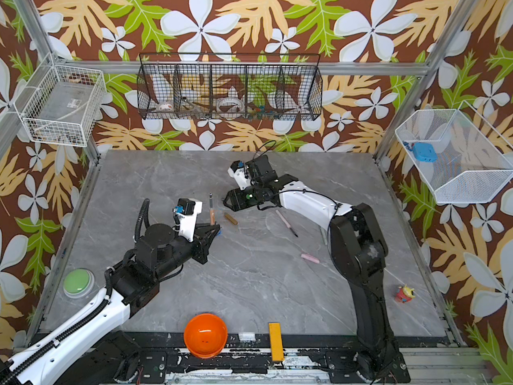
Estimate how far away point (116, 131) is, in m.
1.17
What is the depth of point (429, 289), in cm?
90.5
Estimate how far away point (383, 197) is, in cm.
110.1
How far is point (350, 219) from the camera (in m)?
0.61
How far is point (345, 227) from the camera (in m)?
0.56
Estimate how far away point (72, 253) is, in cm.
96.5
